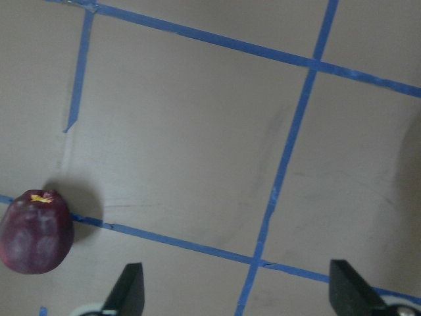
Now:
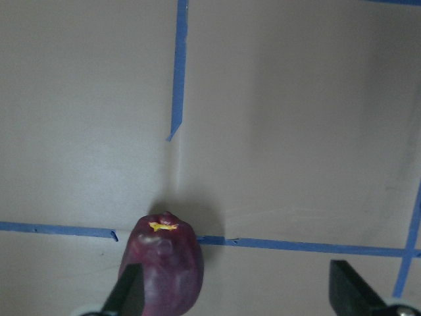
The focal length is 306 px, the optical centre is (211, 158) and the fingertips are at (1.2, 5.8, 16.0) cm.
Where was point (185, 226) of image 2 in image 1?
[60, 203]
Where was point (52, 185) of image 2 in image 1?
out of view
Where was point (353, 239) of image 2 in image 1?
[209, 241]
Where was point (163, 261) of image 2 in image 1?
[28, 225]
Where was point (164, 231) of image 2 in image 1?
[38, 202]
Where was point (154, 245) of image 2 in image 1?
[25, 211]
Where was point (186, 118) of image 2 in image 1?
[81, 117]
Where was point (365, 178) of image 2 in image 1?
[222, 192]
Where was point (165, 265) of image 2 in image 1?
[29, 228]
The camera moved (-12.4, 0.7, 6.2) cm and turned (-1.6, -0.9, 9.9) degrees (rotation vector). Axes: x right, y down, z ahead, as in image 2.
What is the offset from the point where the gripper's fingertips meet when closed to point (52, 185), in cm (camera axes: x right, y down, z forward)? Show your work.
Same point in image 1: out of view, so can't triangulate
Depth ≈ 29.6 cm
Right of the camera = (x − centre x) × depth ÷ focal length = (52 − 211) × 29.6 ÷ 306 = -15.4 cm
Down from the camera = (y − centre y) × depth ÷ focal length = (185 − 158) × 29.6 ÷ 306 = 2.6 cm
Offset = (right, down, depth) − fingertips = (-15.4, 2.6, 29.6) − (1.2, 5.8, 16.0) = (-16.6, -3.2, 13.6) cm
Is that point where the fingertips would close? no
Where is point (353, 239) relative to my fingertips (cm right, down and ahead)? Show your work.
Same point in image 1: (209, 241)
Lens distortion: small
Without the rotation = (209, 241) rotated by (1.6, 0.9, -9.9) degrees = (227, 231)
Parallax in x = 227 − 353 = -126 px
Pixels from centre = 227 − 211 = 16 px
Depth = (focal length × move right − pixels from centre × move ahead) ÷ parallax = (306 × (-12.4) − 16 × 6.2) ÷ (-126) = (-3794.4 − 99.2) ÷ (-126) = -3893.6 ÷ (-126) = 30.9 cm
Right of the camera = (x − centre x) × depth ÷ focal length = (353 − 211) × 30.9 ÷ 306 = 14.3 cm
Down from the camera = (y − centre y) × depth ÷ focal length = (239 − 158) × 30.9 ÷ 306 = 8.2 cm
Offset = (right, down, depth) − fingertips = (14.3, 8.2, 30.9) − (1.2, 5.8, 16.0) = (13.1, 2.4, 14.9) cm
Is that point where the fingertips would close? no
